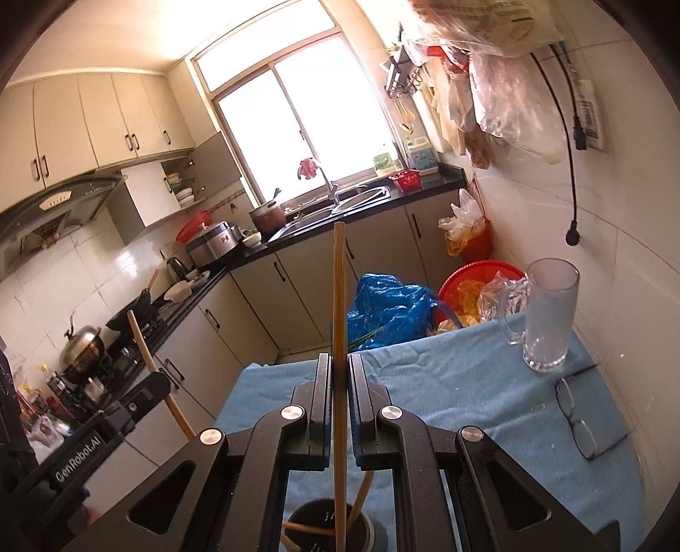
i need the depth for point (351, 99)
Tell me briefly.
Depth: 1.42 metres.
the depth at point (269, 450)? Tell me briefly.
Maybe 0.06 metres.
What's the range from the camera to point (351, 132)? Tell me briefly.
The camera is 1.55 metres from point (351, 132).
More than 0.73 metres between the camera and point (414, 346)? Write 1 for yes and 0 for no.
0
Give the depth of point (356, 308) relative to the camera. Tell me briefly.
Maybe 0.89 metres.
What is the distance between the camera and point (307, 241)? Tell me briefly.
It's about 1.35 metres away.
